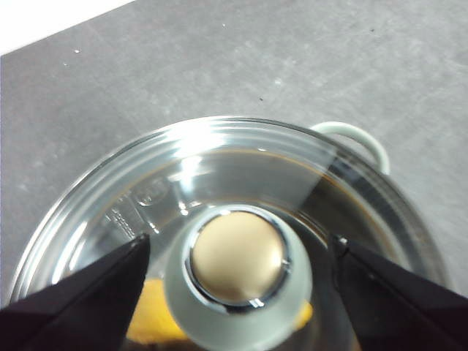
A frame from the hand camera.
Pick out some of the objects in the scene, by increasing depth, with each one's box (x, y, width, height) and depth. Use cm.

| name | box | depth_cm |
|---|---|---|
| yellow food piece | [127, 279, 186, 65] | 22.3 |
| glass pot lid | [10, 116, 439, 234] | 24.1 |

